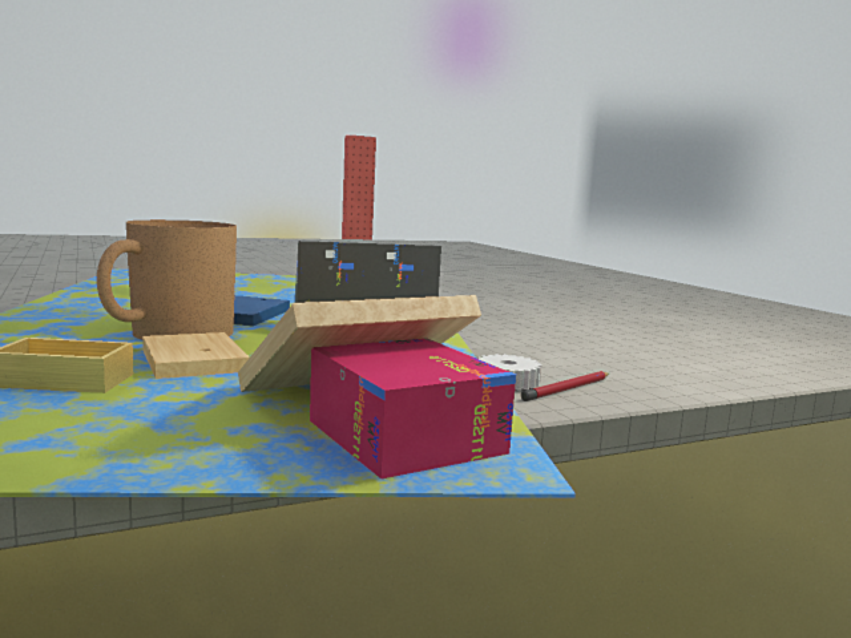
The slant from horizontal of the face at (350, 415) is 90°.
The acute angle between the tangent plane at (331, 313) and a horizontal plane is 57°.
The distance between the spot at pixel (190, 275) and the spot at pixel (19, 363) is 6.0 inches.
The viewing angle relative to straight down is 79°.
